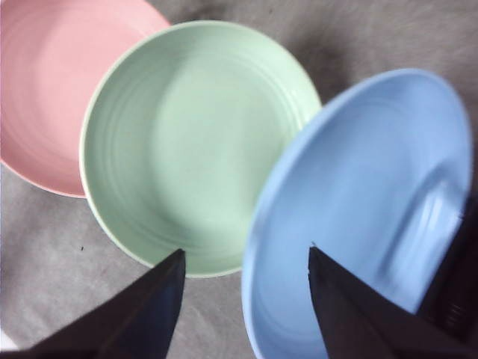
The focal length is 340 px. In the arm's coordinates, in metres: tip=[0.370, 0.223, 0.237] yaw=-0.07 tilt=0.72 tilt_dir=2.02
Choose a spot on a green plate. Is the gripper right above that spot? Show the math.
Green plate: pixel (195, 143)
Going straight down, the gripper lands at: (262, 259)
Offset right in the picture ≈ -0.092 m
Offset up in the picture ≈ 0.092 m
Picture right, in the arm's axes = (cos(yaw), sin(yaw)) = (cos(-0.07), sin(-0.07)) = (0.998, -0.070)
Picture up, in the arm's axes = (-sin(yaw), cos(yaw)) = (0.070, 0.998)
Move = offset right × picture right + offset up × picture up = -0.092 × (0.998, -0.070) + 0.092 × (0.070, 0.998) = (-0.085, 0.098) m
Goal = tip + move = (0.370, 0.223) + (-0.085, 0.098) = (0.285, 0.321) m
Length of the move = √((-0.085)² + 0.098²) = 0.130 m
Lined up (within 0.02 m)? 0.130 ≥ 0.02, so no
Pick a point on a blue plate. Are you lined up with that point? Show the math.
Blue plate: pixel (358, 203)
Going straight down, the gripper lands at: (262, 259)
Offset right in the picture ≈ 0.032 m
Offset up in the picture ≈ 0.036 m
Picture right, in the arm's axes = (cos(yaw), sin(yaw)) = (cos(-0.07), sin(-0.07)) = (0.998, -0.070)
Picture up, in the arm's axes = (-sin(yaw), cos(yaw)) = (0.070, 0.998)
Move = offset right × picture right + offset up × picture up = 0.032 × (0.998, -0.070) + 0.036 × (0.070, 0.998) = (0.034, 0.034) m
Goal = tip + move = (0.370, 0.223) + (0.034, 0.034) = (0.404, 0.257) m
Length of the move = √(0.034² + 0.034²) = 0.048 m
Lined up (within 0.02 m)? 0.048 ≥ 0.02, so no
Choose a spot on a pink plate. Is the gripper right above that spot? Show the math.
Pink plate: pixel (45, 90)
Going straight down, the gripper lands at: (262, 259)
Offset right in the picture ≈ -0.236 m
Offset up in the picture ≈ 0.153 m
Picture right, in the arm's axes = (cos(yaw), sin(yaw)) = (cos(-0.07), sin(-0.07)) = (0.998, -0.070)
Picture up, in the arm's axes = (-sin(yaw), cos(yaw)) = (0.070, 0.998)
Move = offset right × picture right + offset up × picture up = -0.236 × (0.998, -0.070) + 0.153 × (0.070, 0.998) = (-0.225, 0.169) m
Goal = tip + move = (0.370, 0.223) + (-0.225, 0.169) = (0.145, 0.392) m
Length of the move = √((-0.225)² + 0.169²) = 0.281 m
Lined up (within 0.02 m)? 0.281 ≥ 0.02, so no
